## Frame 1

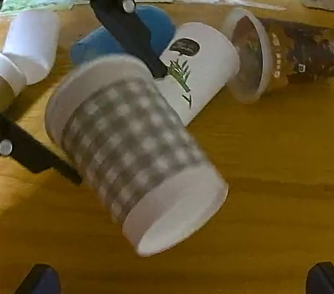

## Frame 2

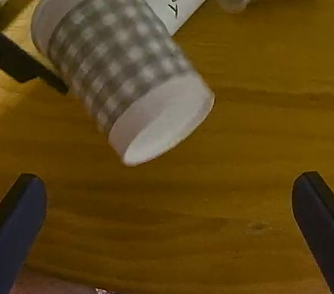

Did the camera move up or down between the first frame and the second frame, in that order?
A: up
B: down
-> B
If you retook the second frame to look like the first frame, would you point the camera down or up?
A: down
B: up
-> B
